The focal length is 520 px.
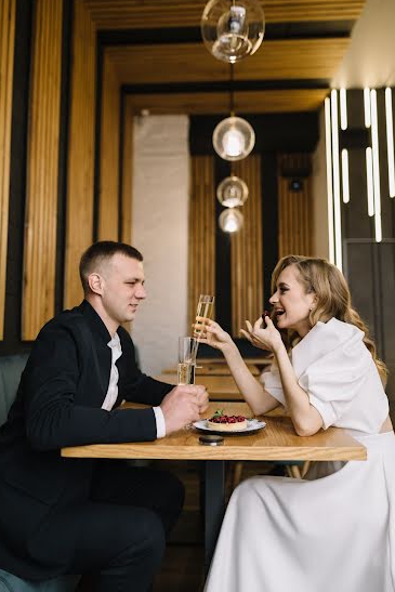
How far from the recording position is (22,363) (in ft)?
8.43

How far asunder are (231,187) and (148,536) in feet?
14.0

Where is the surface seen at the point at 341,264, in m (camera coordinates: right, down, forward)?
(1.83, -0.40, 6.58)

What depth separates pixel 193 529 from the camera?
118 inches

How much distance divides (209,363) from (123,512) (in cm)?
402

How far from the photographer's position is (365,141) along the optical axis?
6.66 meters

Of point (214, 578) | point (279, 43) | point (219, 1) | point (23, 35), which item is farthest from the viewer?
point (279, 43)

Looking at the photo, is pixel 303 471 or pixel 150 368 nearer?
pixel 303 471

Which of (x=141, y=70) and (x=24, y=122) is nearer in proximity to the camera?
(x=24, y=122)

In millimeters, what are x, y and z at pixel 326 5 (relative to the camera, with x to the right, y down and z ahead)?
(1184, -2666, 4748)

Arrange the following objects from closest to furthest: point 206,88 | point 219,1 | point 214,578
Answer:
point 214,578, point 219,1, point 206,88

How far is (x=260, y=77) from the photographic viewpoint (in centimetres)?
617

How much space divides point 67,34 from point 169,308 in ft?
12.4

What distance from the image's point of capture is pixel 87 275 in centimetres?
188

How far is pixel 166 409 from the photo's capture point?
5.06 ft

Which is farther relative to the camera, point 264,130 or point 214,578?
point 264,130

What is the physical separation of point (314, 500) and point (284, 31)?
4949 millimetres

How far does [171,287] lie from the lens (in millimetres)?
7228

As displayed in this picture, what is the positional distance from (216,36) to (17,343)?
2141mm

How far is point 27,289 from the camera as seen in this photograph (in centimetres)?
335

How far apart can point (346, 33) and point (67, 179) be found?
326cm

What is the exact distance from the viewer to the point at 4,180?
2.88 m

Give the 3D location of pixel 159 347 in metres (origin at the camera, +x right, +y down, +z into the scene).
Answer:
(-0.52, 0.71, 7.10)
